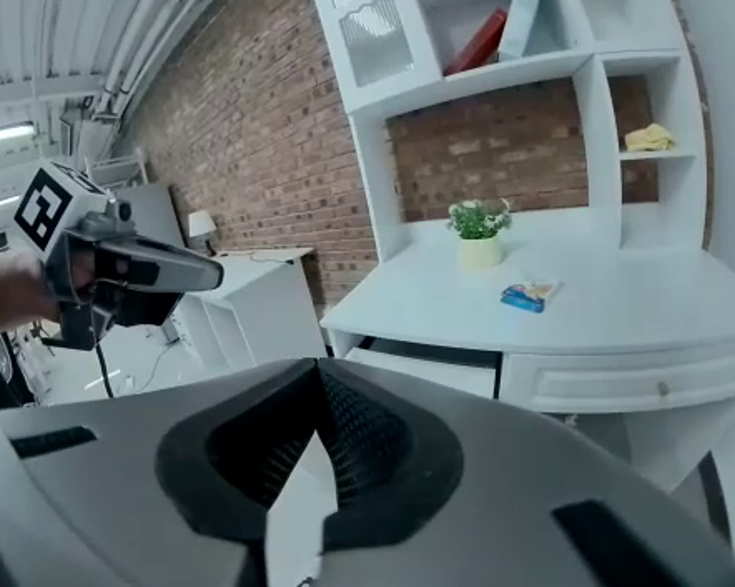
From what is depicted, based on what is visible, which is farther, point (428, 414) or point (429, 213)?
point (429, 213)

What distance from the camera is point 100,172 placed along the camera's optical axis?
148.6 cm

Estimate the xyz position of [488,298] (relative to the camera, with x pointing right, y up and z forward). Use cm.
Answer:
(27.1, -1.8, 55.9)

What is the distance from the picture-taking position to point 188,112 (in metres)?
1.29

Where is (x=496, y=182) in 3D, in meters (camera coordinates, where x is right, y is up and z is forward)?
(0.501, 0.394, 0.855)

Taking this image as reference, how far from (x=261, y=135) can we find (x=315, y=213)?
22.70 inches

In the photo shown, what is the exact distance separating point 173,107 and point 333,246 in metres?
1.91

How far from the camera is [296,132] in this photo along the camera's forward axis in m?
1.07

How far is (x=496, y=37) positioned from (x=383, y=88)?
14.56 inches

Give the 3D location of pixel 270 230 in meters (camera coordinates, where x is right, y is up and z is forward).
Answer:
(-0.619, 0.393, 1.477)

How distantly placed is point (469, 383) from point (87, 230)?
66.5 centimetres

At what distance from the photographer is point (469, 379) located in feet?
1.81

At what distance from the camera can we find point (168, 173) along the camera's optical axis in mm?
1749

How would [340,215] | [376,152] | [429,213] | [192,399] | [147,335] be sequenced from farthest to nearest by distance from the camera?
[147,335]
[340,215]
[429,213]
[376,152]
[192,399]

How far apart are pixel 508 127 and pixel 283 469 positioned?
106.5 cm

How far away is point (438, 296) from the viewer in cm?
61.0

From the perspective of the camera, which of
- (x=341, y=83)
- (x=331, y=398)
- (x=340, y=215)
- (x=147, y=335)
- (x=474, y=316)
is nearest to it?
(x=331, y=398)

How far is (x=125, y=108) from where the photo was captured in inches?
59.81

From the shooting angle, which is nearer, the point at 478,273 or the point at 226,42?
the point at 478,273

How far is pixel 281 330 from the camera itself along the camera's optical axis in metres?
1.22

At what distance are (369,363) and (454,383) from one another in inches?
8.46

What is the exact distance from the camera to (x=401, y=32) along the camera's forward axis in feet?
1.53

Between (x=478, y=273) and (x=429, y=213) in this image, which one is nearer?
(x=478, y=273)
